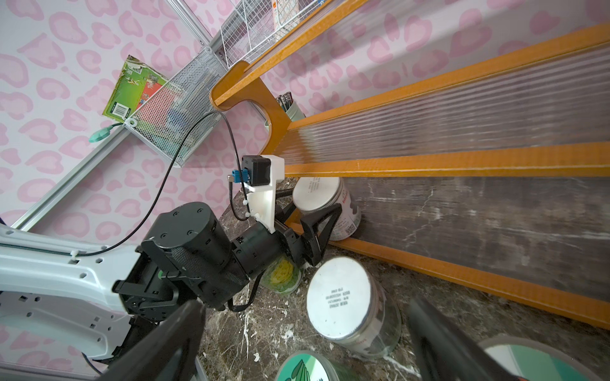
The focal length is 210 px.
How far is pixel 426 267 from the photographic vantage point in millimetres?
281

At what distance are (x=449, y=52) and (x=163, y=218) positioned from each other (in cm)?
60.0

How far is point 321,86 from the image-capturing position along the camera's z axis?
0.682 metres

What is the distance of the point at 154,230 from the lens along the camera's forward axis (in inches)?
8.65

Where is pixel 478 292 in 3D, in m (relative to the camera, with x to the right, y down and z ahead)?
(0.209, 0.112, 0.252)

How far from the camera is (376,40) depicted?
0.503 metres

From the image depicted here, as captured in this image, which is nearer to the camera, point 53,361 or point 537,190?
point 537,190

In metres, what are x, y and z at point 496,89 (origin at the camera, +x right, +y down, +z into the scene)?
(0.192, -0.094, 0.210)

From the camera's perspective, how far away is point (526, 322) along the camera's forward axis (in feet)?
0.714

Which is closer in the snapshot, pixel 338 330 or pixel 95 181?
pixel 338 330

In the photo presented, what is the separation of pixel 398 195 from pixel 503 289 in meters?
0.195

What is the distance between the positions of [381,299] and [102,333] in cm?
44.1

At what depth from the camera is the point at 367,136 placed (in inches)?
11.50

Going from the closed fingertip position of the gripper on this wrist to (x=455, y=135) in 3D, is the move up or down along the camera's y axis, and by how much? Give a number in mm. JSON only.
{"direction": "up", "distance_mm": 102}

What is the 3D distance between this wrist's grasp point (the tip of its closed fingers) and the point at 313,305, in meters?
0.180

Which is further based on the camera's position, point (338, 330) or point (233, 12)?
point (233, 12)

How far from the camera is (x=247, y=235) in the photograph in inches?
10.85

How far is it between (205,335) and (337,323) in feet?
1.341

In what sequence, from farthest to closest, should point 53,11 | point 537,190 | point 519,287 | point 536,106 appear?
1. point 53,11
2. point 537,190
3. point 519,287
4. point 536,106

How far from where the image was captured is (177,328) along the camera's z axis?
3.13 inches

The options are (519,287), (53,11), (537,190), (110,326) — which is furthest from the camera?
(53,11)

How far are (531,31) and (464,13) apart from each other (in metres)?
0.116

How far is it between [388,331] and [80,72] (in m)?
0.938

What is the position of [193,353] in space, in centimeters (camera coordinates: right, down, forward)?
(-4.6, 6.4, 9.0)

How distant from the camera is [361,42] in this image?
52.3cm

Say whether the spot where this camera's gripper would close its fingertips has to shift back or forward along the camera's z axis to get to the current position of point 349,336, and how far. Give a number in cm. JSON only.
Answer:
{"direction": "forward", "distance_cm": 12.3}

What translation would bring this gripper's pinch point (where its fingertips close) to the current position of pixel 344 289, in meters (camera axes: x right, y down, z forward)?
(0.047, 0.055, 0.152)
